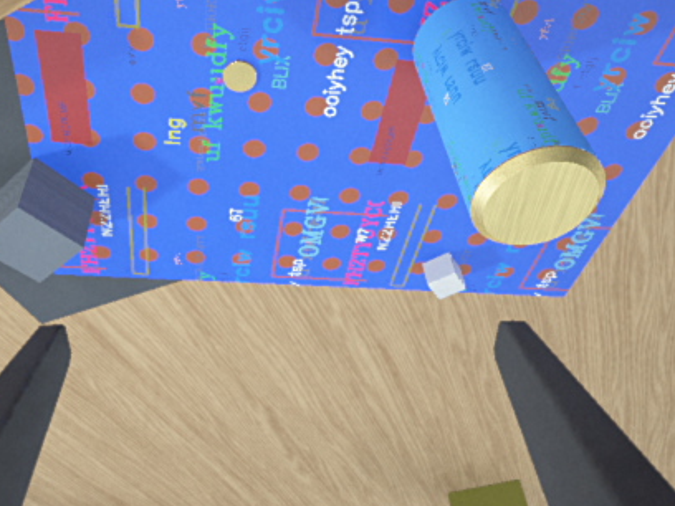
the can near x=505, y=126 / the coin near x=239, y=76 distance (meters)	0.159
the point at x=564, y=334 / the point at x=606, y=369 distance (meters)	0.315
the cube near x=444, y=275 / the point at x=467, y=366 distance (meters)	1.953
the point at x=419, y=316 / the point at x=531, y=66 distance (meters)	1.845
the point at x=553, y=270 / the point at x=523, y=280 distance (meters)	0.023
